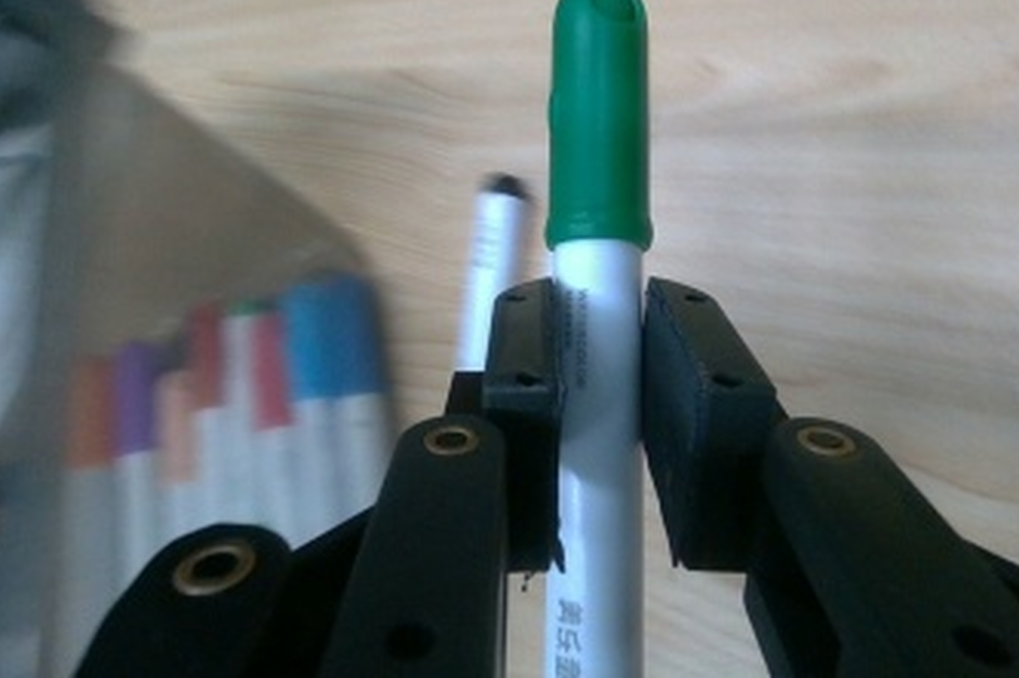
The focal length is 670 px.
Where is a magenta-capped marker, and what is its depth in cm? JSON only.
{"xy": [139, 357], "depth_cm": 27.0}
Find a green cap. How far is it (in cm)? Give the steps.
Pixel: (600, 29)
Edge pixels: (550, 110), (646, 110)
Span in pixels = 646 - 550 = 96 px
True span ≈ 1.6 cm
Distance = focal length · true span / span in pixels = 670 · 1.6 / 96 = 11.2 cm
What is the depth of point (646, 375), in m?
0.103
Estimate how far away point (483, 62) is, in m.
0.263
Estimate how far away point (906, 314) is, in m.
0.173
